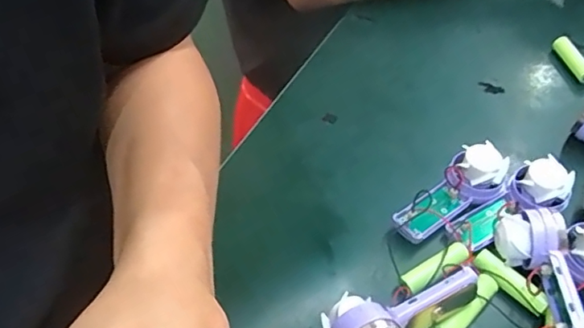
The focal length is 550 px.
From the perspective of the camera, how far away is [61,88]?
11.33 inches

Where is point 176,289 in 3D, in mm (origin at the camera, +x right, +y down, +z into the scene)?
(-43, 46, 203)

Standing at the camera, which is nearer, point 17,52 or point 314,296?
point 17,52

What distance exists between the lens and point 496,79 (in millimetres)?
501

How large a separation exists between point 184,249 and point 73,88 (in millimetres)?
121

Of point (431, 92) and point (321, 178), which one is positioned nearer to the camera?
point (321, 178)

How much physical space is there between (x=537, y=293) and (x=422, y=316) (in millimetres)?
79

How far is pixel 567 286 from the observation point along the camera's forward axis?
1.037 feet

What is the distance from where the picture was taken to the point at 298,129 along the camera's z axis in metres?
0.455

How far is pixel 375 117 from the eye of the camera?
46.9 cm

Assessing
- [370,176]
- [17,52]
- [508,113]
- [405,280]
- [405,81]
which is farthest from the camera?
[405,81]

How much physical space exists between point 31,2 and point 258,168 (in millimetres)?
209

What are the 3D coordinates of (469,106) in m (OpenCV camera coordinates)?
(0.156, -0.051, 0.486)

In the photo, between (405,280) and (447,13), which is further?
(447,13)

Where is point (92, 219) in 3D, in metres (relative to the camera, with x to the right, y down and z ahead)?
(-0.122, 0.034, 0.337)

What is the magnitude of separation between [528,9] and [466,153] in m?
0.300

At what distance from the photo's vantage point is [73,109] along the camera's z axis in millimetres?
300

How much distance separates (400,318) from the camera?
31.4cm

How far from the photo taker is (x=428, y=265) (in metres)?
0.348

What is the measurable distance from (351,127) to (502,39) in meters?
0.214

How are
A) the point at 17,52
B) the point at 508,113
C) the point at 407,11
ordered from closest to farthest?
1. the point at 17,52
2. the point at 508,113
3. the point at 407,11

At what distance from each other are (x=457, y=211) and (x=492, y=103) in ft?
0.446

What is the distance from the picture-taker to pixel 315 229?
38.5cm
